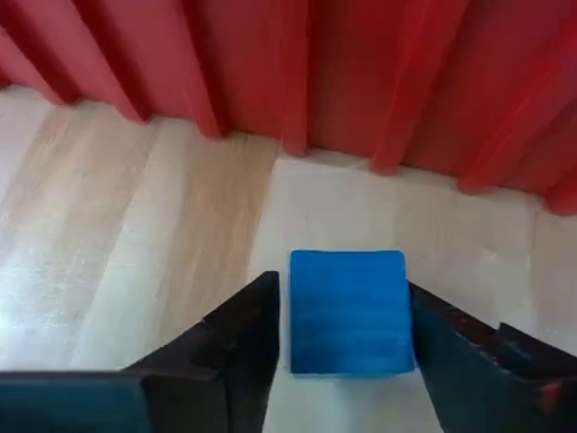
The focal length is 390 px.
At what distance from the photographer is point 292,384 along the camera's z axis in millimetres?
115

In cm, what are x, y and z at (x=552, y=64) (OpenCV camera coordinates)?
(5.8, -3.3, 8.3)

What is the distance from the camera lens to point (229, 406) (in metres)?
0.065

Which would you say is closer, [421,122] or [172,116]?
[421,122]

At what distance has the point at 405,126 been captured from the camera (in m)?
0.114

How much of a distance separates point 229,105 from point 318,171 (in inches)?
1.52

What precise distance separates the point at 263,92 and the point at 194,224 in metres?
0.050

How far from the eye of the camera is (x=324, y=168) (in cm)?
14.4

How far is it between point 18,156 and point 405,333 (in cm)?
15.0

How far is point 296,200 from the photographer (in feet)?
0.456

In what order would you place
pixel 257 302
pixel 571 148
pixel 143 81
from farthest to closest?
pixel 143 81
pixel 571 148
pixel 257 302

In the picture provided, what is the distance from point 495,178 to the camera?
125 millimetres

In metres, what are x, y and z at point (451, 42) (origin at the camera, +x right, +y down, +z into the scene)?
(0.036, -0.038, 0.085)

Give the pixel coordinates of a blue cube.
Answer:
(350, 310)

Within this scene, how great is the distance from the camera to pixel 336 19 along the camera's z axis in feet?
0.291

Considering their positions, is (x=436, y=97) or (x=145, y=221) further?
(x=145, y=221)

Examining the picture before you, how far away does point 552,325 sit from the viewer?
118mm
